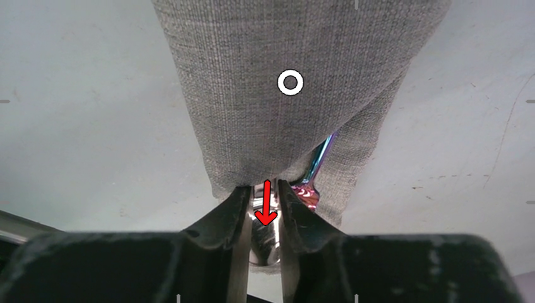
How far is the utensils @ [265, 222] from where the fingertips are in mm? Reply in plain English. Distance from the claw tips to the utensils @ [265, 222] is estimated at 23 millimetres.
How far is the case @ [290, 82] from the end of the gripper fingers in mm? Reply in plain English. The gap between the jaw tips and the case @ [290, 82] is about 73 millimetres.
